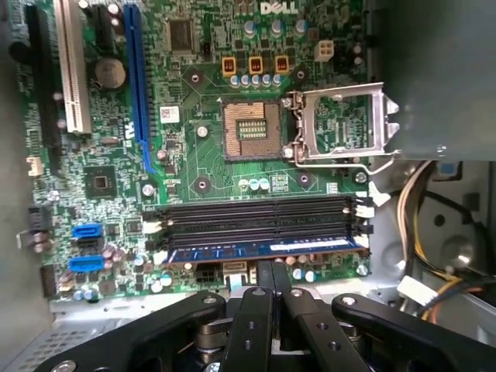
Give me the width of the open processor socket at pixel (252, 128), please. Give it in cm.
About 4.1 cm.
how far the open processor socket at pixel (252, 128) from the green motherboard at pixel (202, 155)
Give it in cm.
About 4.1 cm.
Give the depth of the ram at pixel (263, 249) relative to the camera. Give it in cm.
About 21.1 cm.
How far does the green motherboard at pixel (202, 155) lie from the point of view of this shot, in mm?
About 221 mm.
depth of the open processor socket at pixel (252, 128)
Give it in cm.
About 22.0 cm.
